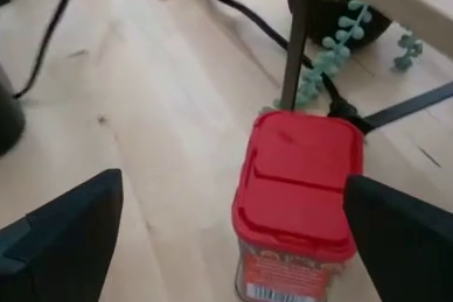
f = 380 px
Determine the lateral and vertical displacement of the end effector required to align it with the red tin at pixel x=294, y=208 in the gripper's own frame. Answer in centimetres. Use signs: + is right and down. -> 2.5, 2.3
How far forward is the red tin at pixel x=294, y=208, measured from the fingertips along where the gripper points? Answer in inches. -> 1.0
